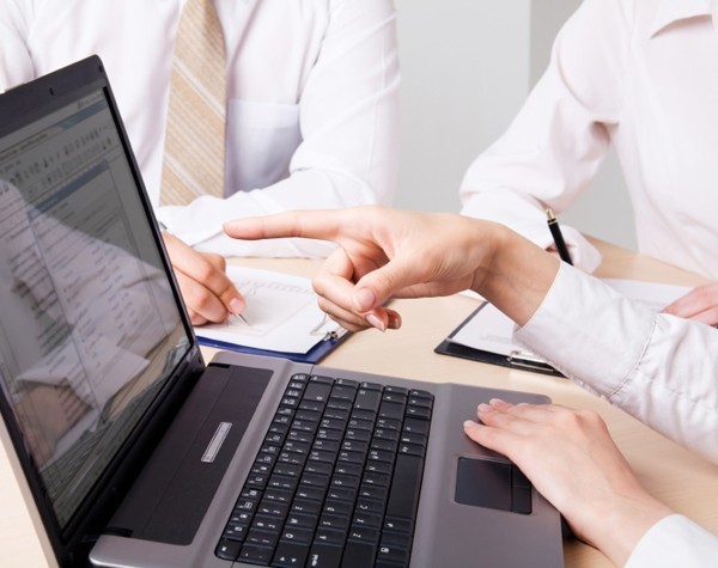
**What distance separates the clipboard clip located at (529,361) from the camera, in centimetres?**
about 151.8cm

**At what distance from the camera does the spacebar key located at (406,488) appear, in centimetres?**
about 122.6cm

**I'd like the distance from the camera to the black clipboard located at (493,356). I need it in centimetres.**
about 153.0cm

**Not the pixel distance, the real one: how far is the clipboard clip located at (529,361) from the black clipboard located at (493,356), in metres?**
about 0.043m

